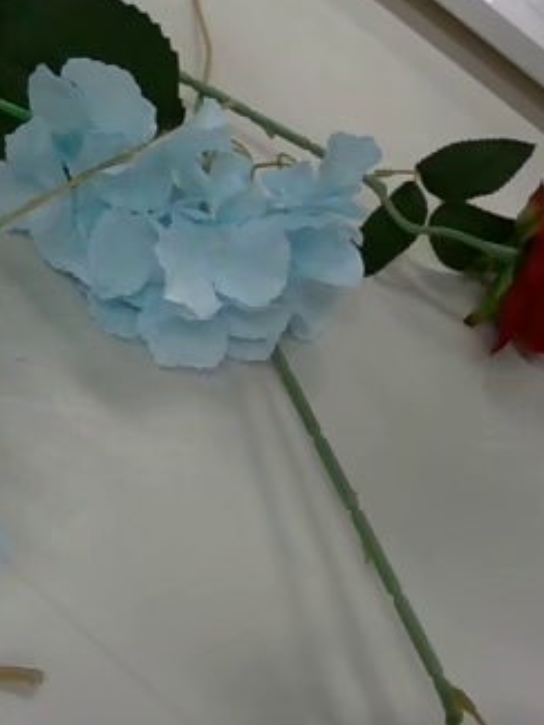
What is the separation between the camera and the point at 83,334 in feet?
1.145

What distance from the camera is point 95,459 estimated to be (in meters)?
0.325

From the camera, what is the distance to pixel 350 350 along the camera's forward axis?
0.419 metres

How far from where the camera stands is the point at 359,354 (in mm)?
420

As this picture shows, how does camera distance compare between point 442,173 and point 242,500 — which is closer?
point 242,500

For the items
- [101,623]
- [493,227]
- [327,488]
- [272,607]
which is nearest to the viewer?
[101,623]

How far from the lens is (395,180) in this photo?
1.650ft

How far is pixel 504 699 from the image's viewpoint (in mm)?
366

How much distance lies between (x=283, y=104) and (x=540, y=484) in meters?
0.242

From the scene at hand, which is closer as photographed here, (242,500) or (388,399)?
(242,500)

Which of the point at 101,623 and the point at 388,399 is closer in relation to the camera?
the point at 101,623

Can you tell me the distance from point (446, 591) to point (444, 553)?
0.016 m

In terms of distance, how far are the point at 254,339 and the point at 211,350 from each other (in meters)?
0.022

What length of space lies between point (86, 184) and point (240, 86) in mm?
187

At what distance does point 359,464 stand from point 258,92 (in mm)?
221

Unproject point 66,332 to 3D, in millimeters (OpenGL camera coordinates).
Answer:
(-82, 12, -345)

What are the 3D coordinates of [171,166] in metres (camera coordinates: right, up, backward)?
(-0.038, 0.074, -0.323)

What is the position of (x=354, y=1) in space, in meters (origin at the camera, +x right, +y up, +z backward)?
(0.057, 0.247, -0.586)

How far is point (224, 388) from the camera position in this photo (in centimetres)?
37.1

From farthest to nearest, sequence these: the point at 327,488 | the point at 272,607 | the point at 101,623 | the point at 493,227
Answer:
1. the point at 493,227
2. the point at 327,488
3. the point at 272,607
4. the point at 101,623

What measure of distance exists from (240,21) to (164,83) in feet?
0.589

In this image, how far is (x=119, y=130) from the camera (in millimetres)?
318

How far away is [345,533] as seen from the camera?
367 millimetres
